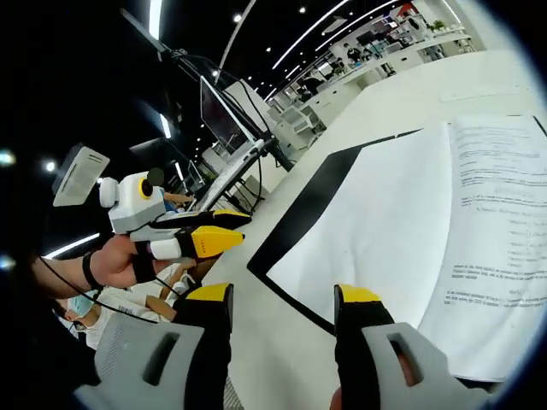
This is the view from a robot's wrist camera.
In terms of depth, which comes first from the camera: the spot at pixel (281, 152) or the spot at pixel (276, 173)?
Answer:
When the spot at pixel (281, 152) and the spot at pixel (276, 173) are compared by distance to the camera, the closer is the spot at pixel (281, 152).
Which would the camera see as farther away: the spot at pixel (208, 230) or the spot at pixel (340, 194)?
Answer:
Depth comparison of the spot at pixel (208, 230) and the spot at pixel (340, 194): the farther is the spot at pixel (340, 194).
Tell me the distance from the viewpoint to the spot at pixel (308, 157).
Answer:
The estimated depth of the spot at pixel (308, 157) from the camera is 0.520 m.
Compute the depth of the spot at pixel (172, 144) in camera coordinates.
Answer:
The distance between the lens and the spot at pixel (172, 144) is 1.439 m.
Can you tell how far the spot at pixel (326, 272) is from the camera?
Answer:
Along the camera's viewing axis, the spot at pixel (326, 272) is 0.179 m out.
